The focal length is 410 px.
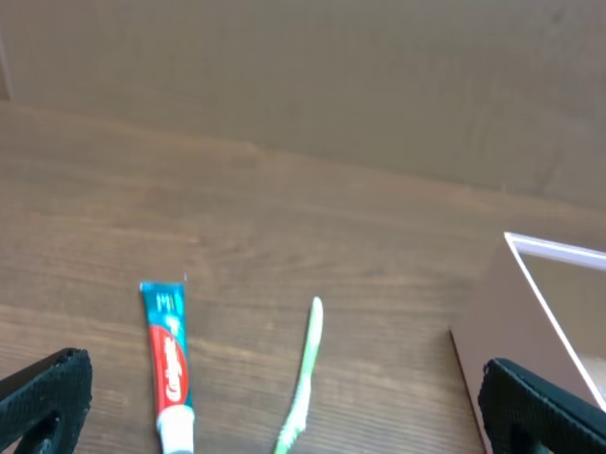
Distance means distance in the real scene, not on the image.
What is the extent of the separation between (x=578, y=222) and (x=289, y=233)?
0.433m

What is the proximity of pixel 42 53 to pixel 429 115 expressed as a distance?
0.540 metres

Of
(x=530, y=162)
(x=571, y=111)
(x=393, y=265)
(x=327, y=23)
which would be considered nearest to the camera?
(x=393, y=265)

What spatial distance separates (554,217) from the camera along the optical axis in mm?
594

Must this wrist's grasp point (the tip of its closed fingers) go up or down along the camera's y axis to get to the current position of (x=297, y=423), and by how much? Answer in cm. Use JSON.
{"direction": "down", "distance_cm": 9.0}

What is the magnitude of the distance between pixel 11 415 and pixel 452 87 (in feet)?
1.935

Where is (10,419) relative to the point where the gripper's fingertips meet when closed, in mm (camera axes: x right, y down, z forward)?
(-44, -1, -29)

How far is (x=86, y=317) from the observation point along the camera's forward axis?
29.5cm

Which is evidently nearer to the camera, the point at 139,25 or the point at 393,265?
the point at 393,265

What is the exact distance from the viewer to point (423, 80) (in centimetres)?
55.0

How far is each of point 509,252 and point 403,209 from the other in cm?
23.9

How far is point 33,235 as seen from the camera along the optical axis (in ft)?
1.168

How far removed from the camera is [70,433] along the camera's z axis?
85 millimetres

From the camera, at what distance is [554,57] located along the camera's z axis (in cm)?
53.1

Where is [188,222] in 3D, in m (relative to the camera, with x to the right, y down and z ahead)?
(-0.118, -0.005, 0.416)

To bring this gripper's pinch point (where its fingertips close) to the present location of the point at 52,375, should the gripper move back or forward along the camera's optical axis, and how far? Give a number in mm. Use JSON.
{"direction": "back", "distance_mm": 17}

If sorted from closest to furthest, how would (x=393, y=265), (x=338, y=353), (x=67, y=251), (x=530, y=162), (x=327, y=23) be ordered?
1. (x=338, y=353)
2. (x=67, y=251)
3. (x=393, y=265)
4. (x=327, y=23)
5. (x=530, y=162)

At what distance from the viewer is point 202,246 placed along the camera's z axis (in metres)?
0.390

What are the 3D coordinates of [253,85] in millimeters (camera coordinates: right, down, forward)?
(-69, -194, 559)

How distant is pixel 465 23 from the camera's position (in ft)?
1.676

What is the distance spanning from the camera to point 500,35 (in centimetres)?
51.9

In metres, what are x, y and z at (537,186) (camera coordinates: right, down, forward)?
(0.353, -0.062, 0.632)

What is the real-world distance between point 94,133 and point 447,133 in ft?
1.613

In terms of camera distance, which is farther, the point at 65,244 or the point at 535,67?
the point at 535,67

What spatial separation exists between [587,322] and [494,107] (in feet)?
1.090

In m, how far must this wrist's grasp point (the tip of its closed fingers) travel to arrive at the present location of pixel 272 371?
0.207

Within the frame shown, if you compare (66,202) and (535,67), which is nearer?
(66,202)
